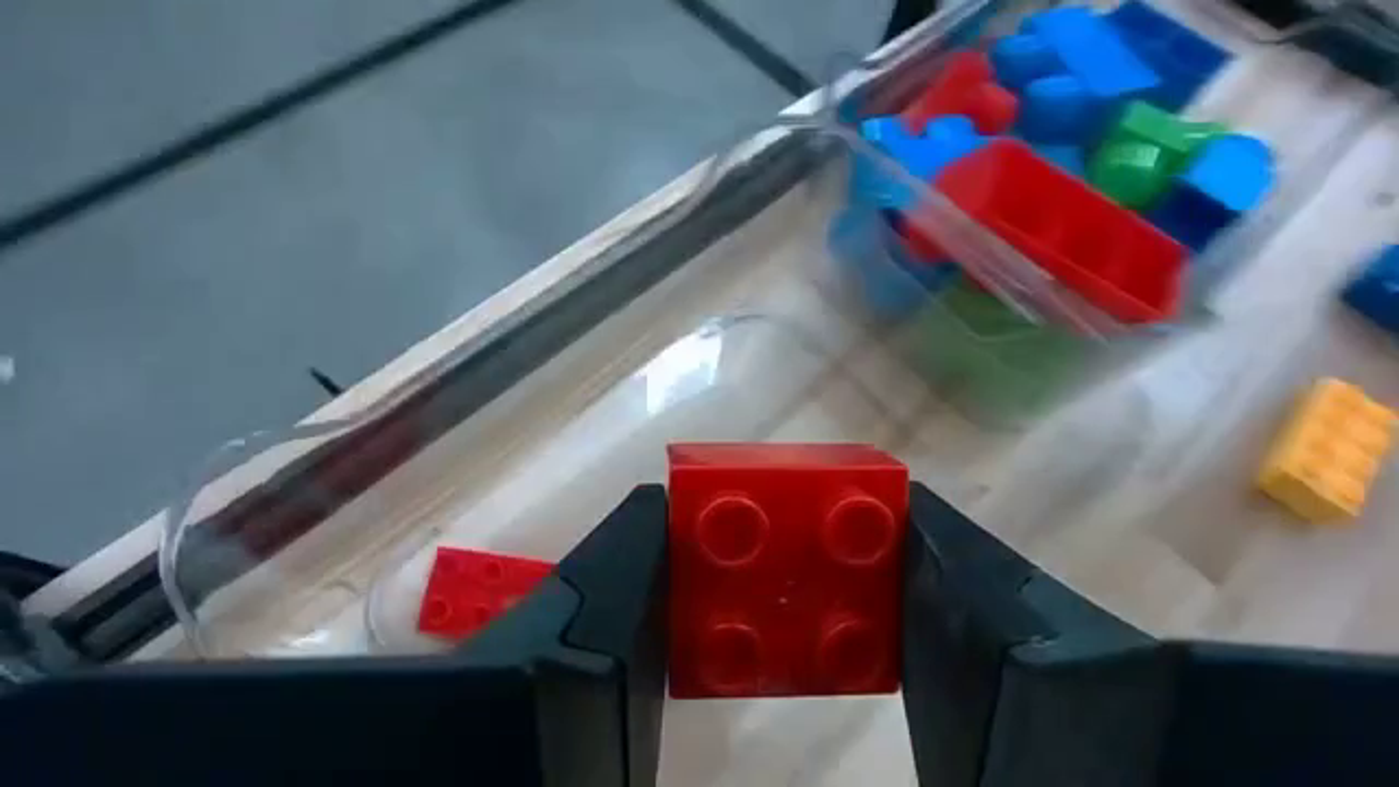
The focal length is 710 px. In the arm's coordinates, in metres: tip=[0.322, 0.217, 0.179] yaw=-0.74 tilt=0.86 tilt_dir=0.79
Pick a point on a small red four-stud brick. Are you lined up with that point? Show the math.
Small red four-stud brick: pixel (783, 565)
Where the gripper would land if it went straight down: (769, 522)
Error right in the picture ≈ -0.001 m
Error up in the picture ≈ -0.012 m
Picture right, in the arm's axes = (cos(yaw), sin(yaw)) = (cos(-0.74), sin(-0.74)) = (0.738, -0.674)
Picture up, in the arm's axes = (-sin(yaw), cos(yaw)) = (0.674, 0.738)
Move = error right × picture right + error up × picture up = -0.001 × (0.738, -0.674) + (-0.012) × (0.674, 0.738) = (-0.009, -0.008) m
Target = tip + move = (0.322, 0.217) + (-0.009, -0.008) = (0.313, 0.209) m
Distance to move = √((-0.009)² + (-0.008)²) = 0.012 m
Lined up (within 0.02 m)? 0.012 < 0.02, so yes
